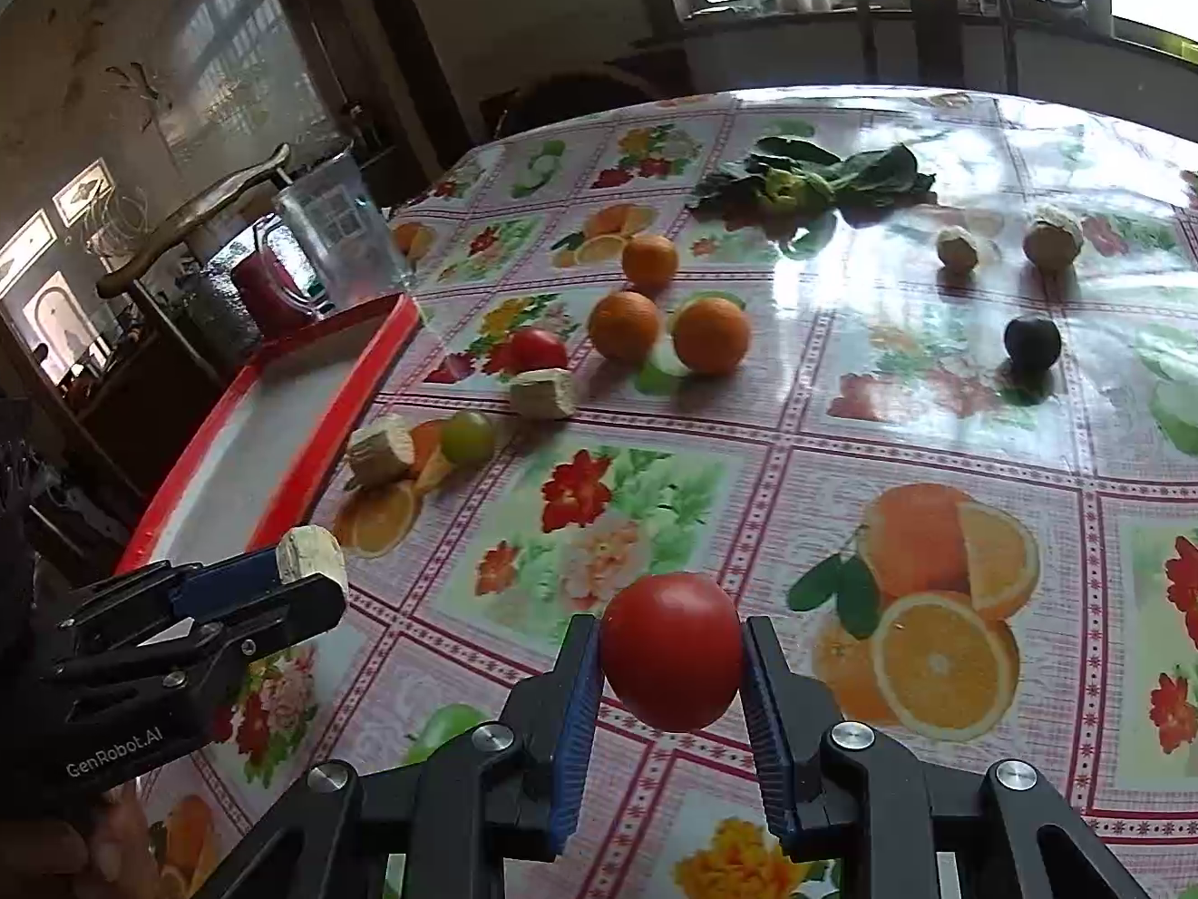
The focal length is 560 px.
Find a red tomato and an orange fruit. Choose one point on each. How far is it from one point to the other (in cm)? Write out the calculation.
Red tomato: at (669, 630), depth ≈ 10.3 cm
Orange fruit: at (624, 323), depth ≈ 26.0 cm
Gap across the image ≈ 10.8 cm
Depth gap = 26.0 - 10.3 = 15.7 cm
Total distance = √(gap across the image² + depth gap²) = √(10.8² + 15.7²) = 19.1 cm
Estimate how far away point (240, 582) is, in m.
0.16
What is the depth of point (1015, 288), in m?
0.25
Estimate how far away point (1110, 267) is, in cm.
23.0
